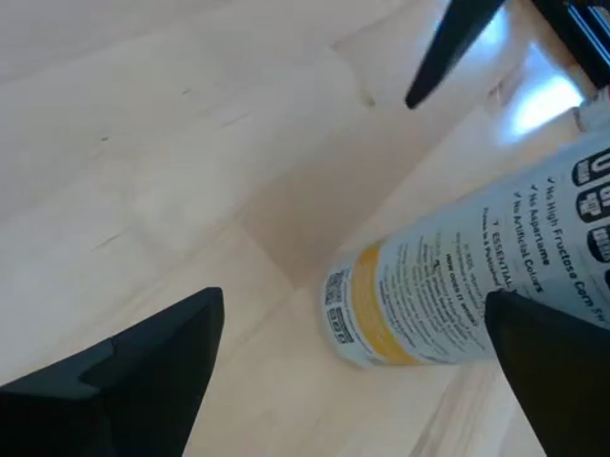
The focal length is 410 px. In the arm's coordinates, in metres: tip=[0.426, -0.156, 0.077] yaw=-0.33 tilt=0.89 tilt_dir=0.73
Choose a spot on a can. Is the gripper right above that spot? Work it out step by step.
Can: pixel (517, 279)
Spot straight below the gripper: (241, 342)
Offset right in the picture: about 0.036 m
Offset up in the picture: about 0.006 m
Picture right, in the arm's axes = (cos(yaw), sin(yaw)) = (cos(-0.33), sin(-0.33)) = (0.946, -0.324)
Picture up, in the arm's axes = (-sin(yaw), cos(yaw)) = (0.324, 0.946)
Move = offset right * picture right + offset up * picture up = 0.036 * (0.946, -0.324) + 0.006 * (0.324, 0.946) = (0.036, -0.006) m
Target = tip + move = (0.426, -0.156) + (0.036, -0.006) = (0.462, -0.162) m
Length of the move = sqrt(0.036^2 + (-0.006)^2) = 0.036 m
Lined up (within 0.02 m)? 0.036 >= 0.02, so no
